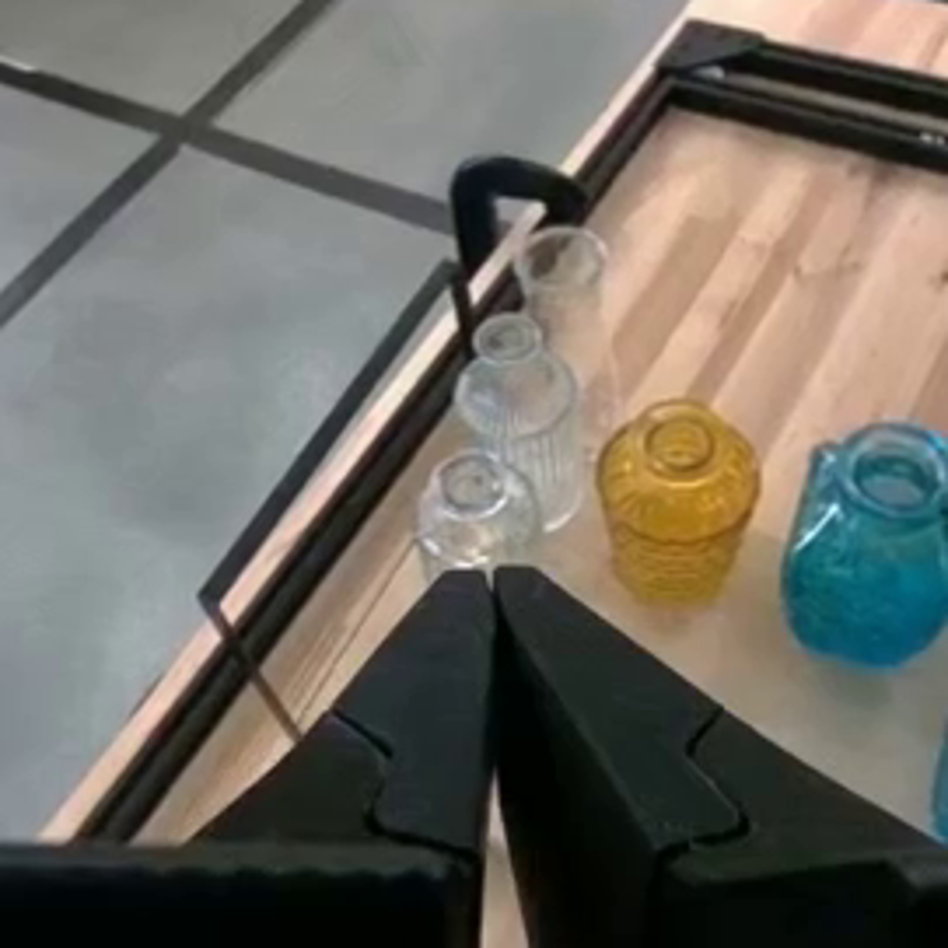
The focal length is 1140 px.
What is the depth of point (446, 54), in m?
2.394
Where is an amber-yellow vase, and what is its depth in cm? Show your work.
Location: (680, 474)
Edges: (603, 501), (753, 501)
Span in the image = 753 − 603 = 150 px
Physical span ≈ 6.5 cm
Distance from the camera = focal length × physical span ÷ span in the image = 1140 × 6.5 ÷ 150 = 49.4 cm
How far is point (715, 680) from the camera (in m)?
0.529
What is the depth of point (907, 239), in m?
0.734
